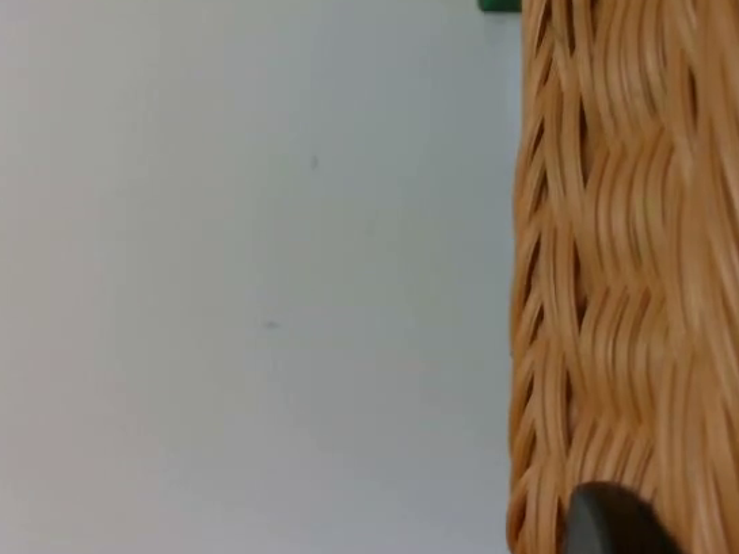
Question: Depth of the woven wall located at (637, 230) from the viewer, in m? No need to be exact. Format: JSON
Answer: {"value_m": 0.13}

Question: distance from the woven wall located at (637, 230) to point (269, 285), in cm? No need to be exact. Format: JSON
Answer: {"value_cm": 22}

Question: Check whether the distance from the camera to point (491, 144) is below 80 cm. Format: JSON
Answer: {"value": true}

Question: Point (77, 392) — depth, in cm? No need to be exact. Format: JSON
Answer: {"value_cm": 30}

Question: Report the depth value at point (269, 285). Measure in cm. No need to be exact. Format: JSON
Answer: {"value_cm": 34}

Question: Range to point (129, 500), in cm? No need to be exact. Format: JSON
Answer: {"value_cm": 30}

